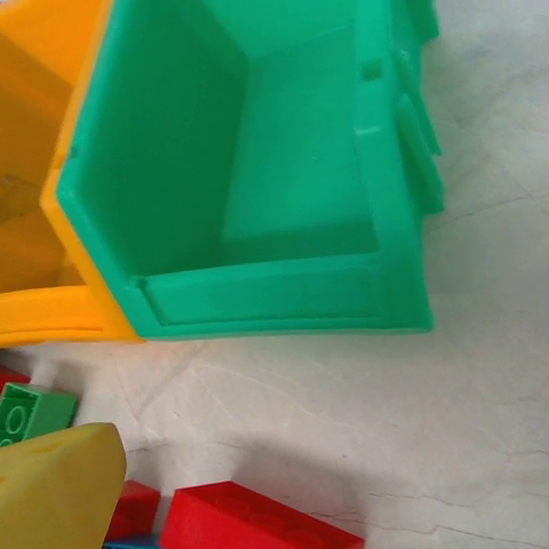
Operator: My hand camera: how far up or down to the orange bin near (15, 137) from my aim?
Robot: Moving 3.1 cm up aligns it.
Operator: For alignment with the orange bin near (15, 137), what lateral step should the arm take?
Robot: Something like 18.7 cm to the left.
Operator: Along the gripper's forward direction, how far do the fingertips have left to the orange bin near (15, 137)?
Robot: 19.3 cm in the pointing direction.
